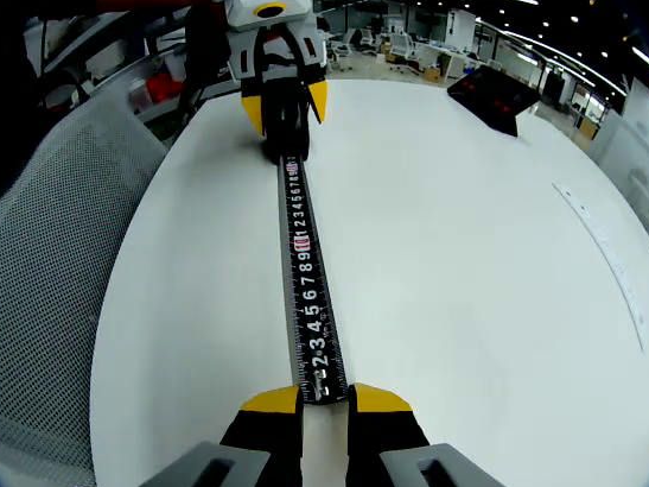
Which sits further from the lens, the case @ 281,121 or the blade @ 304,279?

The case is deeper.

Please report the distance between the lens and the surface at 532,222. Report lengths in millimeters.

Around 191 mm.

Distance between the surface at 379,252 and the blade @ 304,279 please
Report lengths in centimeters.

I get 5.7 cm.

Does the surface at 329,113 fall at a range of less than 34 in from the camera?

yes

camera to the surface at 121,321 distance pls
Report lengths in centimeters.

Roughly 14.1 cm from the viewpoint.

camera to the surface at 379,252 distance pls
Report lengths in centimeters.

About 17.5 cm.

